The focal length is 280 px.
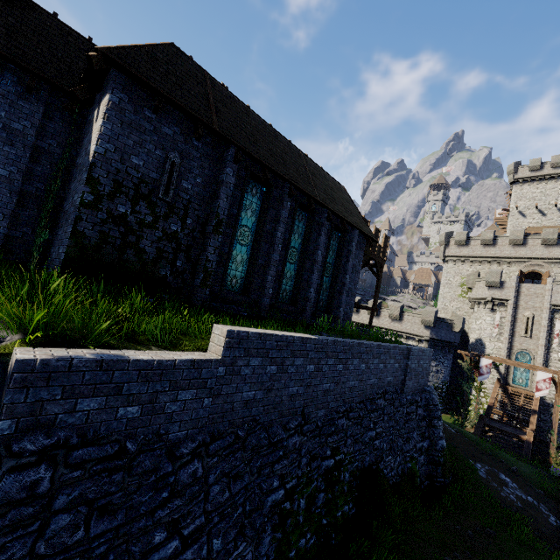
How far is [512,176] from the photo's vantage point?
4575 cm

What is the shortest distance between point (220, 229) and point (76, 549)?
27.2 feet

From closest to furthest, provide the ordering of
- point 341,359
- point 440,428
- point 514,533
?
point 341,359, point 514,533, point 440,428

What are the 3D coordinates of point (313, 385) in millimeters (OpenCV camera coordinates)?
(936, 2930, 7781)

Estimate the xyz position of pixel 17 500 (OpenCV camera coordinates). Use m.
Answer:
(-3.19, 2.68, 3.41)

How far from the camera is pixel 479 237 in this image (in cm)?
3812

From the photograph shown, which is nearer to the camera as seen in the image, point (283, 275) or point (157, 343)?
point (157, 343)

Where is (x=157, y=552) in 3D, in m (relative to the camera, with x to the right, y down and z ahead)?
(-1.99, 4.45, 4.57)

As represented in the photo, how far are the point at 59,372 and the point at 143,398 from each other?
50.4 inches

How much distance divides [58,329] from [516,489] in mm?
22194

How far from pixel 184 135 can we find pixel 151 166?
164 cm

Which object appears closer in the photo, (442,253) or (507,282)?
(507,282)

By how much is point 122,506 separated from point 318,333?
23.3 ft

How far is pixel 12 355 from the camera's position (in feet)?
12.1

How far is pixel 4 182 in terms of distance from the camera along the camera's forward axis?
27.5 ft

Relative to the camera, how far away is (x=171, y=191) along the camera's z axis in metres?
9.02

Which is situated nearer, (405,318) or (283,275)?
(283,275)

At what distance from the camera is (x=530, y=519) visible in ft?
43.5

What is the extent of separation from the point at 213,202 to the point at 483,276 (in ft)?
131

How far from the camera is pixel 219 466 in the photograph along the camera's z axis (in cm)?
552

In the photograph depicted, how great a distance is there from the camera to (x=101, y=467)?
13.4 ft

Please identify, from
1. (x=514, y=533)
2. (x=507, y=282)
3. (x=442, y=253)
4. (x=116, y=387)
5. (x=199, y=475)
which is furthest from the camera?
(x=442, y=253)

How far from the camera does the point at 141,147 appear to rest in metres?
8.38
